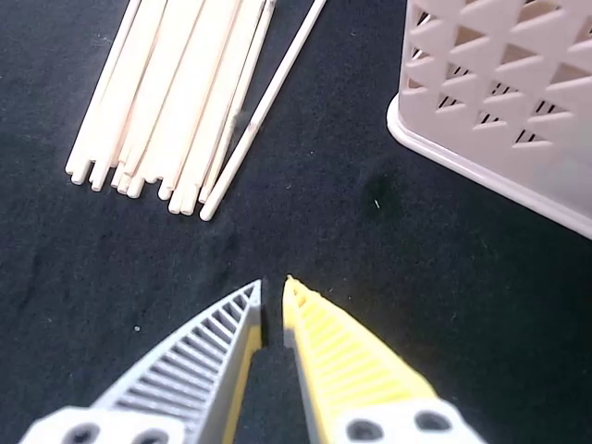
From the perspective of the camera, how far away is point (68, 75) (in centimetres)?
23.7

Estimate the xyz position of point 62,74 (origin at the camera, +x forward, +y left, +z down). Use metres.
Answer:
(0.238, 0.126, -0.080)

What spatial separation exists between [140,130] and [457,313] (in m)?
0.17

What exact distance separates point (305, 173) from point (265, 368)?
85mm

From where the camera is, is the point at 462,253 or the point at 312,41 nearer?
the point at 462,253

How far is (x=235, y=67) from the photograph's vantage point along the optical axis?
0.22 m

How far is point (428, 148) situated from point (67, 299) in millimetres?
171

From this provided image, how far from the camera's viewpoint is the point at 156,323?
0.17 metres

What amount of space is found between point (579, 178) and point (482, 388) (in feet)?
0.26

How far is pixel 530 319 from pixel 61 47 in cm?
27.6

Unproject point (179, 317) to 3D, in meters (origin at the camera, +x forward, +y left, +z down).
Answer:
(0.174, 0.044, 0.042)

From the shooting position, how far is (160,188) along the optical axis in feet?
0.65

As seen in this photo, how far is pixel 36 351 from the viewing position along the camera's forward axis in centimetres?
17.7

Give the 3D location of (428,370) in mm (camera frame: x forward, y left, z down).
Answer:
(154, -52, 56)

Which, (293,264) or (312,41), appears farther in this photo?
(312,41)

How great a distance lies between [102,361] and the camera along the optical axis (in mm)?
172

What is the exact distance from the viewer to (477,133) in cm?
16.2

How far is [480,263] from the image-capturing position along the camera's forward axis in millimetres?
166

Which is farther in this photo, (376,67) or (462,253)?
(376,67)

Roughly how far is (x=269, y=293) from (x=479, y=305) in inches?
3.19

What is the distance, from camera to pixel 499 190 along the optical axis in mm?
173
